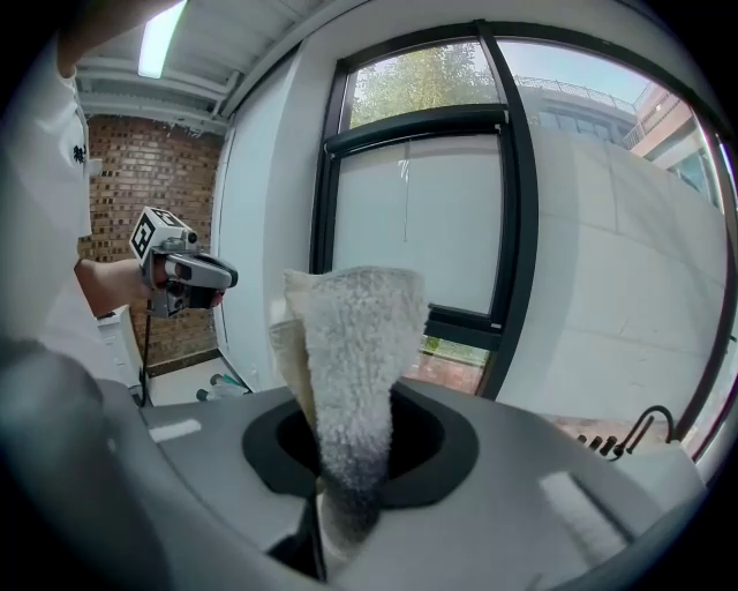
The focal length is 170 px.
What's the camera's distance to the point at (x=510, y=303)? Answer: ~16.2 inches
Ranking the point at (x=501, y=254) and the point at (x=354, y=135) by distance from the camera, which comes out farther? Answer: the point at (x=354, y=135)
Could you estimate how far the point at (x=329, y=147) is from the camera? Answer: ~28.4 inches
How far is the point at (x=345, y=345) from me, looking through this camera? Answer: ~2.9 inches
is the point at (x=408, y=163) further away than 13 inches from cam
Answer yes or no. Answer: yes
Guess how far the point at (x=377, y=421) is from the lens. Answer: ~2.8 inches
